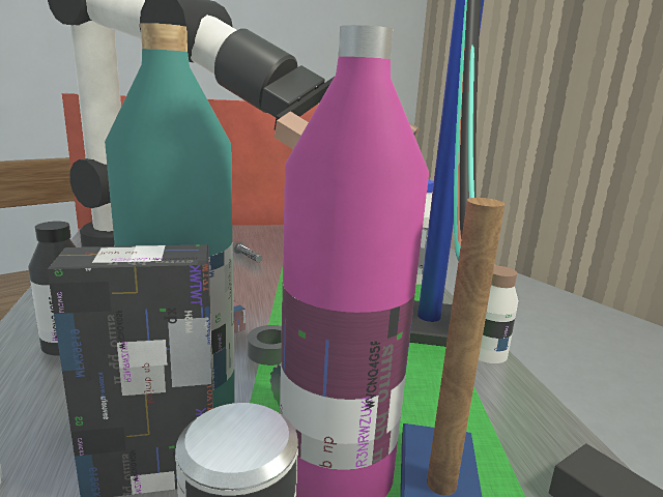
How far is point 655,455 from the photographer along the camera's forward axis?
172.0 cm

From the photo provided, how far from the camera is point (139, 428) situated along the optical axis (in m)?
0.335

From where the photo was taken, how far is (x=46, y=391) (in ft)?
1.495

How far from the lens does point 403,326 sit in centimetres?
31.4

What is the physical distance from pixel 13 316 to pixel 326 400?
0.456m

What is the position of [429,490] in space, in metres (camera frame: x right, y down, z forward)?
(0.068, 0.169, 0.350)

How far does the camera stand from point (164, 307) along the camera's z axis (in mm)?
311

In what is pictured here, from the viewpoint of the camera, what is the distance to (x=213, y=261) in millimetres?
372

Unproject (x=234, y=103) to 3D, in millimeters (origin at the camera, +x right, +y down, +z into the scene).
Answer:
(-176, -264, 911)

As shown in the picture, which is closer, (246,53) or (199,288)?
(199,288)

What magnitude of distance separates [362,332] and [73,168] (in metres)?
0.639

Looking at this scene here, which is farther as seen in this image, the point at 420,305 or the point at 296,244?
the point at 420,305

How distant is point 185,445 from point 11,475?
0.240 metres

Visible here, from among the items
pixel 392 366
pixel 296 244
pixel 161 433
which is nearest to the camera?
pixel 296 244

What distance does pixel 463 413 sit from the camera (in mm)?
325

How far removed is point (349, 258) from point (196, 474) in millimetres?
134

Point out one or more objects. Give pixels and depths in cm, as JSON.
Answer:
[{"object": "bottle", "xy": [350, 273], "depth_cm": 28.5}, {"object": "box", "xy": [132, 359], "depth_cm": 31.8}]

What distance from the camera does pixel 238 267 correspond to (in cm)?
76.4
